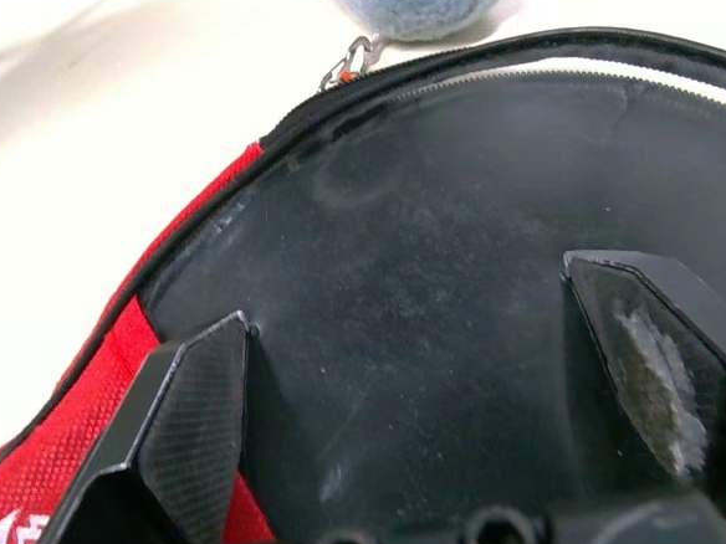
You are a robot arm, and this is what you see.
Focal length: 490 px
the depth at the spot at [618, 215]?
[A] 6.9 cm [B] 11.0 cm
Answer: B
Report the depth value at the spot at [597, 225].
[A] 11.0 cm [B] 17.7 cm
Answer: A
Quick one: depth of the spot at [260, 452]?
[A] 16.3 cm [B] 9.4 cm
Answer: B
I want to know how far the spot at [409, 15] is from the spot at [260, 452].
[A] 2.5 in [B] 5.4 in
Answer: B
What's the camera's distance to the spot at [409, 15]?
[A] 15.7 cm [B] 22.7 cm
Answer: A
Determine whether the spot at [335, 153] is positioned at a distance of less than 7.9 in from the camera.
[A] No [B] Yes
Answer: B
